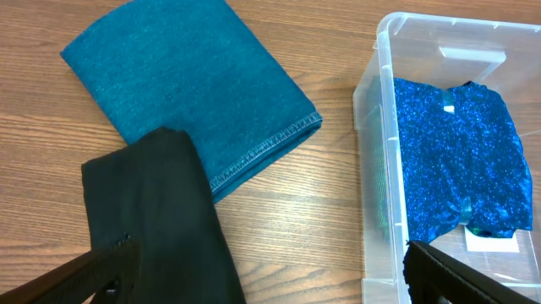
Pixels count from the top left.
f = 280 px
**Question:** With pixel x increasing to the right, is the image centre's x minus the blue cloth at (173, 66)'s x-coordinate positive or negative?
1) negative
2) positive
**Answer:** 2

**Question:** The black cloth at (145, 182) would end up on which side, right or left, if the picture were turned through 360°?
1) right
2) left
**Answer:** 2

